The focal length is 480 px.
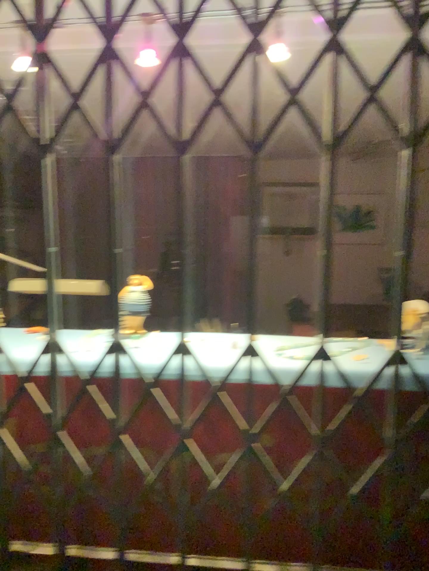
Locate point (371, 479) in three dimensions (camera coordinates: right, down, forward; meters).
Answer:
(0.36, 0.46, 1.09)

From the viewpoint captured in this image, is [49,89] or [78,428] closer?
[78,428]

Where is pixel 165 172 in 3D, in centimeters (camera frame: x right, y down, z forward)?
(-43, -97, 429)

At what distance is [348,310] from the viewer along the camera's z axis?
366 centimetres

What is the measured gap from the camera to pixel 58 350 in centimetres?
118

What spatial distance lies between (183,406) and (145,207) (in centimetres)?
336

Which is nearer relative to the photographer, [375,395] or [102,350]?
[375,395]

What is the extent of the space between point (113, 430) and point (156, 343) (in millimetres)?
240

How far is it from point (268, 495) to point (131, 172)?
3615 mm

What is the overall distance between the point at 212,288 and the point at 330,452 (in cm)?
335

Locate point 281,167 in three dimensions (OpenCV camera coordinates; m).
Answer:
(0.66, -1.08, 4.61)

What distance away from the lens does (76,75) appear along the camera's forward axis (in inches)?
70.1

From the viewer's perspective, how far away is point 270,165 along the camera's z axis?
463 centimetres

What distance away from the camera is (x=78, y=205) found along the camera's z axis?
4.27 metres

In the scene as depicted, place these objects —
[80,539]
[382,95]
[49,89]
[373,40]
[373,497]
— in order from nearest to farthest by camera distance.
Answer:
[373,497] < [80,539] < [373,40] < [49,89] < [382,95]

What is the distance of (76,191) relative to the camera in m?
4.24

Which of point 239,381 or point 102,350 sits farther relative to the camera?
point 102,350

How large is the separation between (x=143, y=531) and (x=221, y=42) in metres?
1.57

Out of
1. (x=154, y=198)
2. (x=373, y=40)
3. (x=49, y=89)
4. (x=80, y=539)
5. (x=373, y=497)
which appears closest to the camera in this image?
(x=373, y=497)

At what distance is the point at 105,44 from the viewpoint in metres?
1.12

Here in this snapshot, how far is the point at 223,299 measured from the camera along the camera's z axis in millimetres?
4492

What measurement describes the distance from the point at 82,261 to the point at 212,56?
296cm

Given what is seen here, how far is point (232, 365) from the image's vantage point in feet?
3.72
